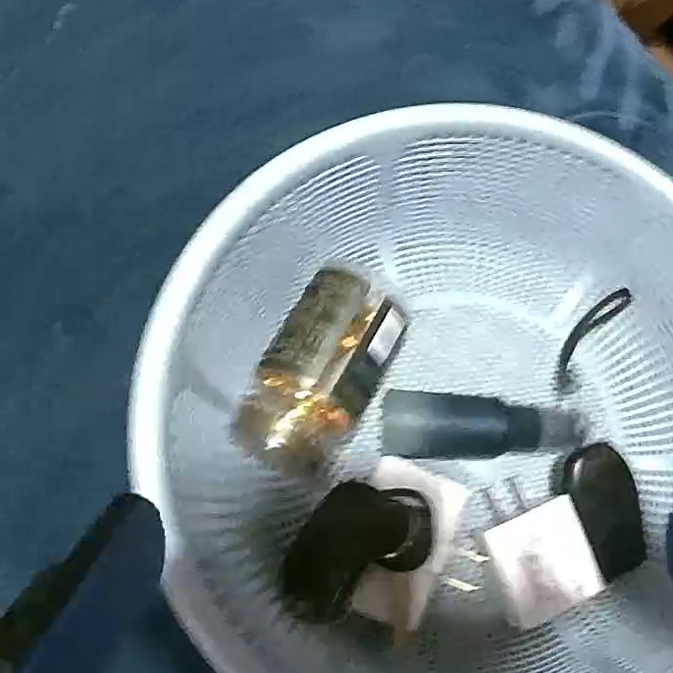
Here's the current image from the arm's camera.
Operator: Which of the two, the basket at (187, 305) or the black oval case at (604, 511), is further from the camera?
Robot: black oval case
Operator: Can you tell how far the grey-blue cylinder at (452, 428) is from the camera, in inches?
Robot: 9.5
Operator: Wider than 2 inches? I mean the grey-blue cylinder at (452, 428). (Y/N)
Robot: N.
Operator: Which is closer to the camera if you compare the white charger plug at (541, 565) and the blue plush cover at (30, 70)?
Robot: white charger plug
